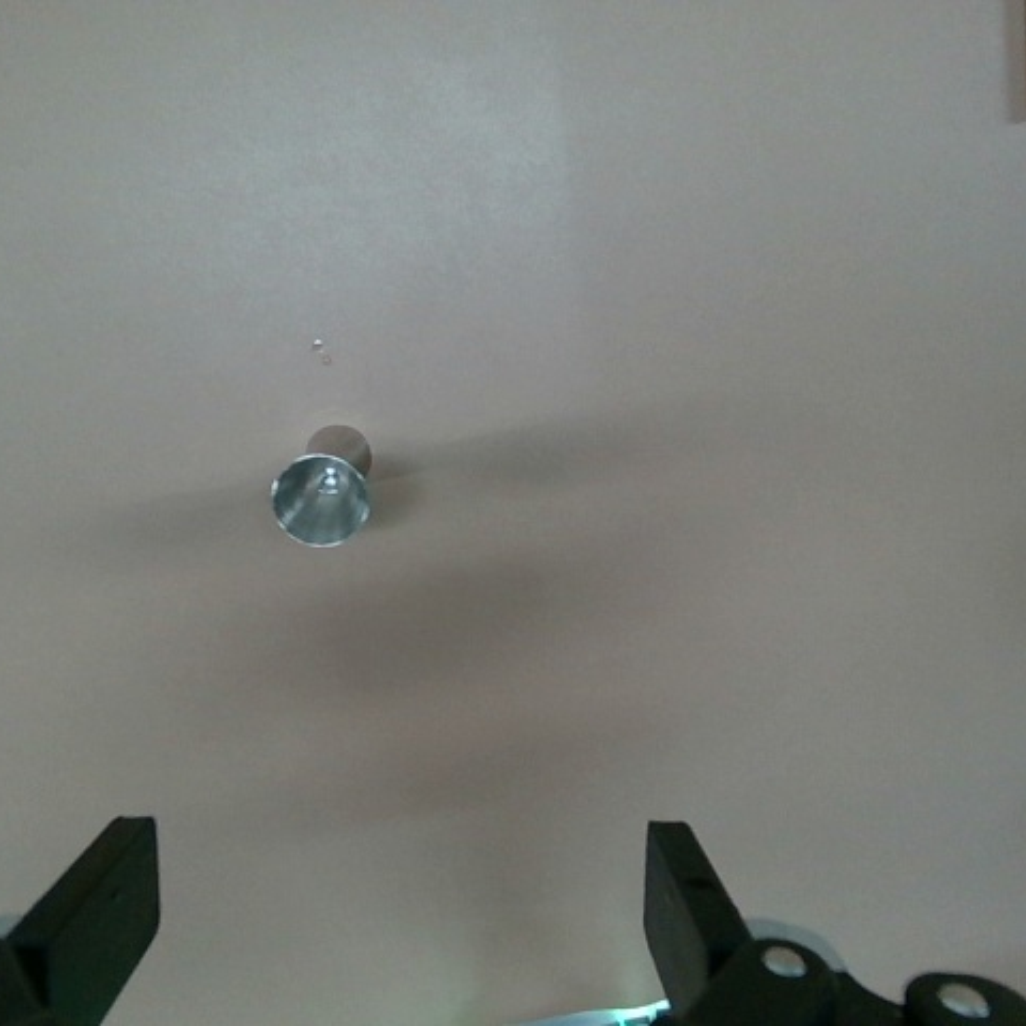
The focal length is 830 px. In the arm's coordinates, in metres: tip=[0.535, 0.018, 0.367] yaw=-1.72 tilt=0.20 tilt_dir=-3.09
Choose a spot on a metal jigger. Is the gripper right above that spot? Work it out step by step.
Metal jigger: at (319, 496)
Going straight down, the gripper lands at: (416, 452)
Gap right in the picture: about -0.049 m
Gap up in the picture: about 0.002 m
Picture right, in the arm's axes = (cos(yaw), sin(yaw)) = (cos(-1.72), sin(-1.72)) = (-0.149, -0.989)
Picture up, in the arm's axes = (-sin(yaw), cos(yaw)) = (0.989, -0.149)
Move = gap right * picture right + gap up * picture up = -0.049 * (-0.149, -0.989) + 0.002 * (0.989, -0.149) = (0.009, 0.048) m
Target = tip + move = (0.535, 0.018) + (0.009, 0.048) = (0.544, 0.066) m
Distance to move = sqrt(0.009^2 + 0.048^2) = 0.049 m
Lined up (within 0.02 m)? 0.049 >= 0.02, so no
